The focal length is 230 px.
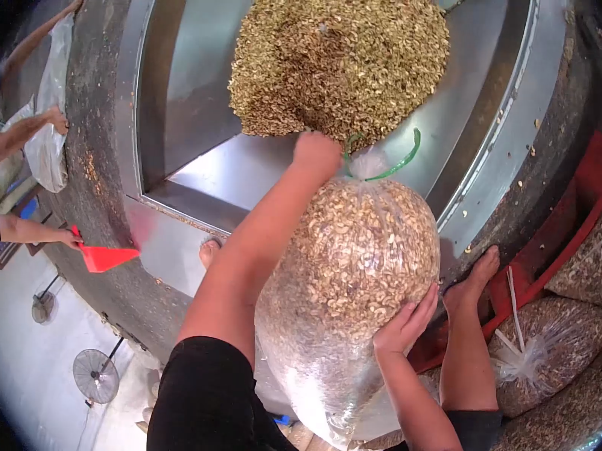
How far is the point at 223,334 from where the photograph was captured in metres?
0.216

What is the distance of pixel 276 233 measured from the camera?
1.038 feet

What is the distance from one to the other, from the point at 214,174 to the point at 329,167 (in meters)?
0.531

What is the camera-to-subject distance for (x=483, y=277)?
46.8cm

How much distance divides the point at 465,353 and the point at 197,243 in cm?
79.5

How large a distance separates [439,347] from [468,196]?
0.559 metres

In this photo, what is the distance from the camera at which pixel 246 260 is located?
11.13 inches

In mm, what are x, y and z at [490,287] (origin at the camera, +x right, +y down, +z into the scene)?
(577, 192, 514)

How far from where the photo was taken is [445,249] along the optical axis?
0.507 m

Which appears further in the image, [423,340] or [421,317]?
[423,340]

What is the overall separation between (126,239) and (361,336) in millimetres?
1050

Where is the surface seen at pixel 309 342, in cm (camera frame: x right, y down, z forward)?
(1.3, 22.3, 40.2)

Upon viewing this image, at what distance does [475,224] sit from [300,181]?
1.443 ft

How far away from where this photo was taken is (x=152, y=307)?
1177mm

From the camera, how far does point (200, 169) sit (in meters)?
0.786

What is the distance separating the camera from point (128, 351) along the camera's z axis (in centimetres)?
185.2

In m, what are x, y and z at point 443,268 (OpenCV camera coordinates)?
(0.389, 0.117, 0.541)

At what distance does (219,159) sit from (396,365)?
829mm

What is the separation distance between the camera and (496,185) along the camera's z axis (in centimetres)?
37.9
